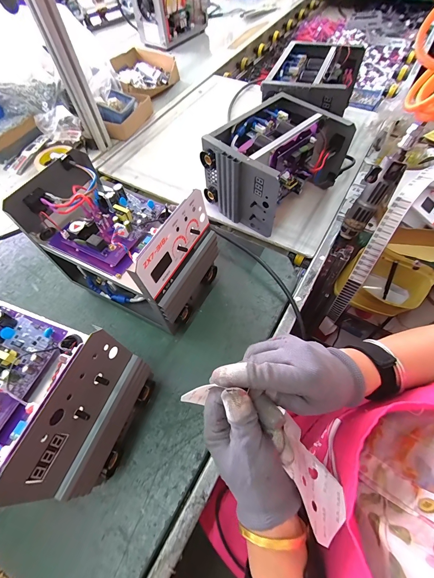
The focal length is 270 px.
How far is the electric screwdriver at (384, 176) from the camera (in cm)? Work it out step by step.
Opposite edges: (413, 123), (351, 240)
True size across the line of sight ≈ 23.5 cm
Apparent size = √((413 - 351)² + (240 - 123)²) = 132 px
Distance from the camera = focal length × true size / apparent size = 270 × 23.5 / 132 = 48.1 cm
